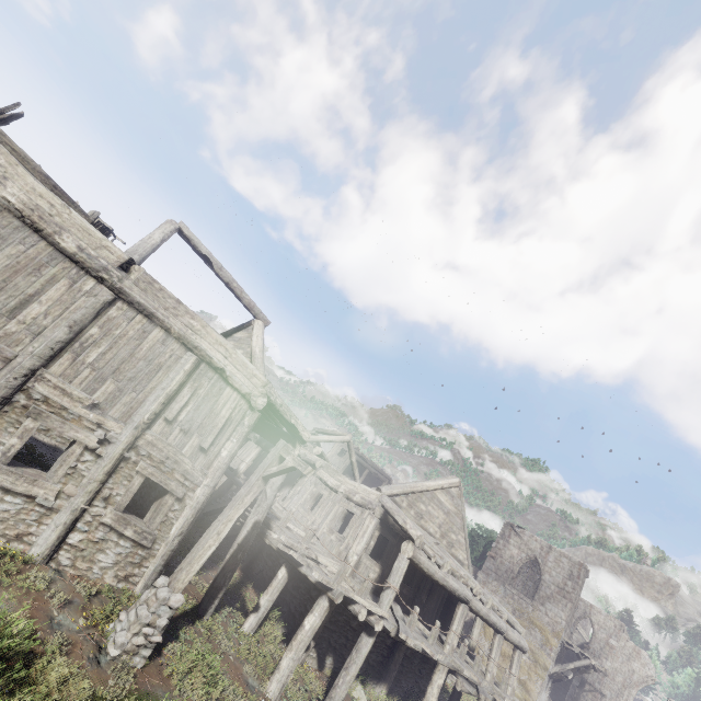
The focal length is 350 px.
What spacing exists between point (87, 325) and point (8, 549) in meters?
4.52

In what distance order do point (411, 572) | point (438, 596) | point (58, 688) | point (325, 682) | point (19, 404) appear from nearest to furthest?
1. point (58, 688)
2. point (19, 404)
3. point (325, 682)
4. point (411, 572)
5. point (438, 596)

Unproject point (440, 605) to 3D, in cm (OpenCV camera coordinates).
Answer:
(426, 1201, 1653)

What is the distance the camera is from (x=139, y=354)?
325 inches

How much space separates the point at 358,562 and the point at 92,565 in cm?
845

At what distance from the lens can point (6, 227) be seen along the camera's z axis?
6727 mm

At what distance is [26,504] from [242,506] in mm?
4187

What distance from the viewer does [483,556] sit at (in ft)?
116

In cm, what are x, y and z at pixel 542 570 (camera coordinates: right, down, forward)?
(1435, 1640, 2617)

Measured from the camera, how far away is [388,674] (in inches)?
545

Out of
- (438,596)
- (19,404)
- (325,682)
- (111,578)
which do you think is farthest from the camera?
(438,596)

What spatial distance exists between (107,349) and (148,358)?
0.83 metres

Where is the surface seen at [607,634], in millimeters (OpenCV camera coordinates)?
(28557, 31601, 38969)

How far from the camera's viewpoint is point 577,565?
25.5m

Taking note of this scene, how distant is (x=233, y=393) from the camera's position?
9.77 m

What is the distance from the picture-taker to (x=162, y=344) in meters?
8.56

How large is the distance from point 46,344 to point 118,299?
163 cm

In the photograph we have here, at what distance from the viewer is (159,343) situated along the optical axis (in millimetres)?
8516

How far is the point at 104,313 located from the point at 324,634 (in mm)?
12518

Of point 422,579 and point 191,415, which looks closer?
point 191,415

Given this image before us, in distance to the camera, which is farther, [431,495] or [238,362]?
[431,495]

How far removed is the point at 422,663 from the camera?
1568cm

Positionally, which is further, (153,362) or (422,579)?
(422,579)
